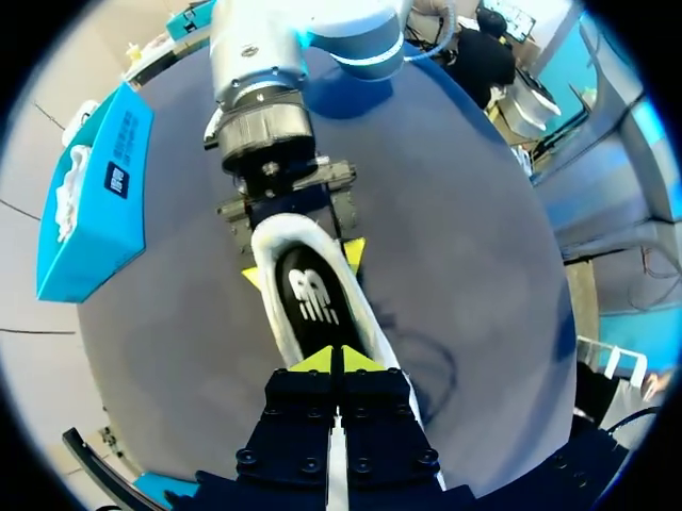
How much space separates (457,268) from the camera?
25.2 cm

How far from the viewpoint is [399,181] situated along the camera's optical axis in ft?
0.885

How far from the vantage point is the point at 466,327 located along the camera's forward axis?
24.0cm

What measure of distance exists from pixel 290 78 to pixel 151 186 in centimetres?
30.3

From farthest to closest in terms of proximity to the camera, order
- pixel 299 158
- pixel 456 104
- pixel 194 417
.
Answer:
pixel 456 104 → pixel 194 417 → pixel 299 158

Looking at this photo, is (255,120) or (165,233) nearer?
(255,120)

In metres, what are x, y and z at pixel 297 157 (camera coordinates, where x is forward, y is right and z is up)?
(0.145, -0.029, 0.073)

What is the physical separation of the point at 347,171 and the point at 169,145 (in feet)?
1.179

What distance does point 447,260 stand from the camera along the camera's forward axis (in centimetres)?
25.3

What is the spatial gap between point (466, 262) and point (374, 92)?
0.308 metres

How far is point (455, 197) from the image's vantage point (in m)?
0.268

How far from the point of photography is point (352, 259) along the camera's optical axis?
20.9 cm

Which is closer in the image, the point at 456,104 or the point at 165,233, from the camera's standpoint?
the point at 165,233

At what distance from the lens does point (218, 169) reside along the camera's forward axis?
0.897 ft

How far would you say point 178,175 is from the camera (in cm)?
27.4

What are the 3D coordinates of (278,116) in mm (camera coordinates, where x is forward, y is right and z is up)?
(116, -37, 89)

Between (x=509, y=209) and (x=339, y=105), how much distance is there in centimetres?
30.9

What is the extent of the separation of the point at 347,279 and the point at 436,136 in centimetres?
27.6

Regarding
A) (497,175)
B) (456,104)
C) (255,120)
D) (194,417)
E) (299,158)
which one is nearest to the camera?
(255,120)

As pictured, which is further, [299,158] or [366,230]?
[366,230]

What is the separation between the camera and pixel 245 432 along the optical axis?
8.41 inches

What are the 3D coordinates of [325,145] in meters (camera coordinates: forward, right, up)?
(0.278, -0.018, 0.157)

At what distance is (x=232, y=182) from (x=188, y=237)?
0.098m
